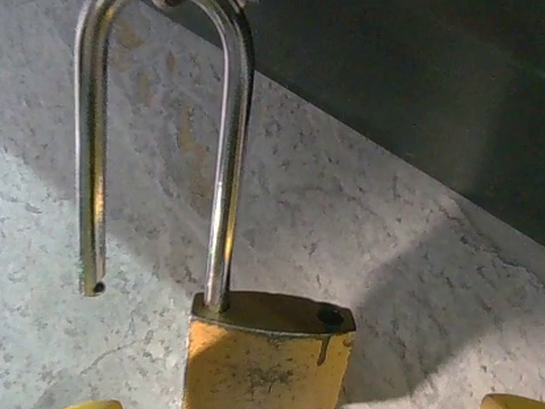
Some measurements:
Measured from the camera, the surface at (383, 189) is 11 cm away.
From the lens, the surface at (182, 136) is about 13 cm away.
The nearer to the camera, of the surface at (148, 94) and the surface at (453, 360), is the surface at (453, 360).
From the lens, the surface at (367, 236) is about 11 cm away.
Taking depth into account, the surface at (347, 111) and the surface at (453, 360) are 6 cm apart.
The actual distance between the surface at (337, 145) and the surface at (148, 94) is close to 5 cm.
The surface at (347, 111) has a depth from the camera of 11 cm.
